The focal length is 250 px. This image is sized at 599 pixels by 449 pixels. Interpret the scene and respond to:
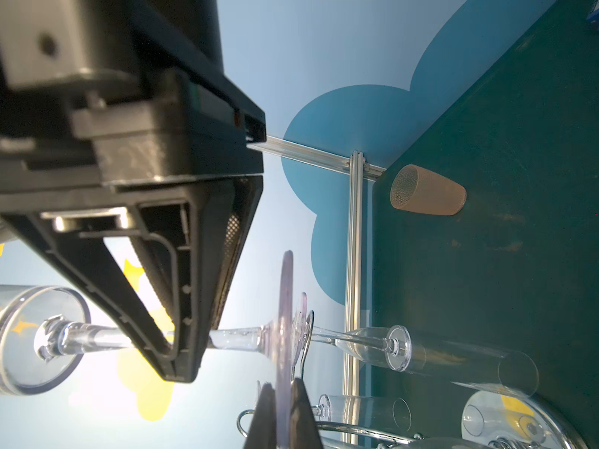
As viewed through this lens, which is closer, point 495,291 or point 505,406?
point 505,406

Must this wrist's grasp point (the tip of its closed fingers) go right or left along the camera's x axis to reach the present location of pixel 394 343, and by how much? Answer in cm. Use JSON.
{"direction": "right", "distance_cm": 10.3}

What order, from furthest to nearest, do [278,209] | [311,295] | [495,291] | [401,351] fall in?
[278,209] → [311,295] → [495,291] → [401,351]

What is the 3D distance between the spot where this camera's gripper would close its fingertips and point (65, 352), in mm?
85

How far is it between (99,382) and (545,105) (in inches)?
35.60

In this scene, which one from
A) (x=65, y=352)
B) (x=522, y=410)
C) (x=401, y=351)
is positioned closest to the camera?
(x=65, y=352)

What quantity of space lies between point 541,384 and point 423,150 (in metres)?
0.483

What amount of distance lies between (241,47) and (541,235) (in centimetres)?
63.0

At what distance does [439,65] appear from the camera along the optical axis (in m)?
0.599

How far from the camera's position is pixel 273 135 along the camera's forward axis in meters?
0.797

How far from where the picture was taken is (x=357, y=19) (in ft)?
1.751

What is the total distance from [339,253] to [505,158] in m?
0.418

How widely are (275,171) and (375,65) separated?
35.3 cm

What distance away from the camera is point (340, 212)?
2.670 ft

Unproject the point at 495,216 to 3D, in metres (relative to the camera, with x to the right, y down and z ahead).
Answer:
(0.316, -0.009, 0.443)

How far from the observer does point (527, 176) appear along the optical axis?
0.414 meters

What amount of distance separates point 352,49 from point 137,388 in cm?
81.3

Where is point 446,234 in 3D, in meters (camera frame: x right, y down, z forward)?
(0.288, 0.022, 0.527)

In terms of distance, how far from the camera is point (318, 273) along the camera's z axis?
0.715 m

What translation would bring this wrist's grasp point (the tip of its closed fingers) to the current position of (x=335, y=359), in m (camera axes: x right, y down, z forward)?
(0.100, 0.271, 0.550)

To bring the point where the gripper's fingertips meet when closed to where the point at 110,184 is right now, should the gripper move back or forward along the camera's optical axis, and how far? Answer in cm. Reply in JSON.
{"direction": "back", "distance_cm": 2.7}

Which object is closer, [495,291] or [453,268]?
[495,291]

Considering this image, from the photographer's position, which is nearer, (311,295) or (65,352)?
(65,352)

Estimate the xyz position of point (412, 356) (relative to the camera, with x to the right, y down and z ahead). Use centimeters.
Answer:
(10.5, 11.7, 23.6)

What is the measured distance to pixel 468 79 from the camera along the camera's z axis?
61.6 centimetres

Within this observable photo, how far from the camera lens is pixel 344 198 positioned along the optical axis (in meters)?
0.840

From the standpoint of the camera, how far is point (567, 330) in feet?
1.047
